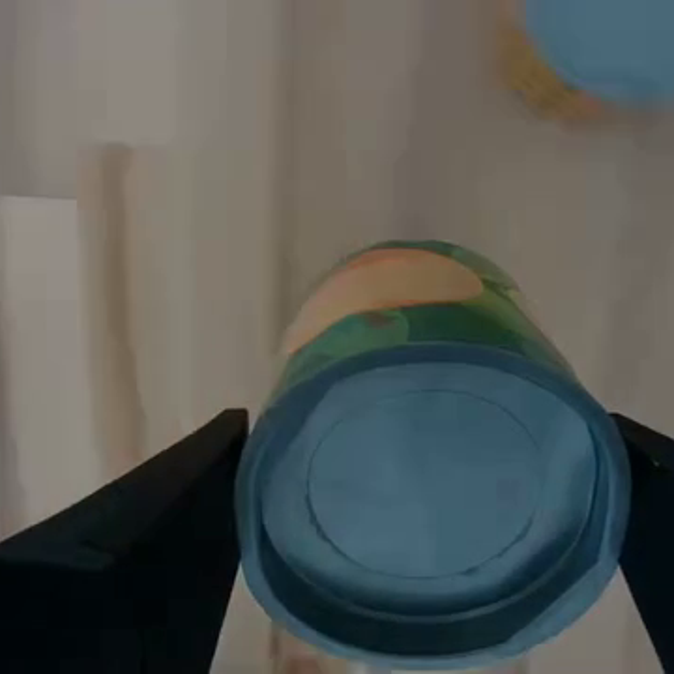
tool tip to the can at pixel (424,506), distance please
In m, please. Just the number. 0.020
